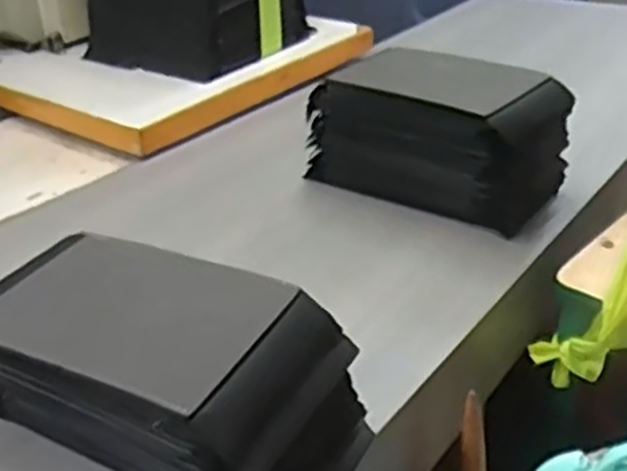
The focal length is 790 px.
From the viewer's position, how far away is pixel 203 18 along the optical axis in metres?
1.24

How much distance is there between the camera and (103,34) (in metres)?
1.37

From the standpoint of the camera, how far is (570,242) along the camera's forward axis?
897 mm

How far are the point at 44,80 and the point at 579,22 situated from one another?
1.02 m

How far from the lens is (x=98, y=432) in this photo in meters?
0.59

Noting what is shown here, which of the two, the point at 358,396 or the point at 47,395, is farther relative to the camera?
the point at 358,396

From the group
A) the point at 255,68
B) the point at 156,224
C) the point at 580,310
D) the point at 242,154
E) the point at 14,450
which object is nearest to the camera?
the point at 14,450

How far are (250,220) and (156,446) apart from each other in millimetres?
479

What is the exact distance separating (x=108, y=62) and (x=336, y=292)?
76.1 centimetres

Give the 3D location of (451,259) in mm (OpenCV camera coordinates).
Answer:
(153, 26, 884)

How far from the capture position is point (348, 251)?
3.032ft

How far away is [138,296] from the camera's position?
0.61 meters

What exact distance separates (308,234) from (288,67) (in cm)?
47.2

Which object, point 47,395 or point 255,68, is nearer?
point 47,395

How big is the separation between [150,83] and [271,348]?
33.78 inches

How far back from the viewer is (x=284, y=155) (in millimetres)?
1118

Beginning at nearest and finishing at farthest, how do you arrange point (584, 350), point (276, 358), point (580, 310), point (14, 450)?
point (276, 358), point (14, 450), point (584, 350), point (580, 310)

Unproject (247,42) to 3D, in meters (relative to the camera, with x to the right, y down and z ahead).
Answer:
(-0.113, -0.330, 1.321)

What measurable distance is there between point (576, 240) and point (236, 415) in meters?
0.52

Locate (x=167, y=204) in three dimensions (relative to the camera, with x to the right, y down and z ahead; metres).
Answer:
(-0.193, -0.041, 1.033)

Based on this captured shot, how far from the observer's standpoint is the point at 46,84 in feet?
4.61

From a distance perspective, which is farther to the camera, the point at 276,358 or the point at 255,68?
the point at 255,68

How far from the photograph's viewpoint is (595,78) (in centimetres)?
129.8
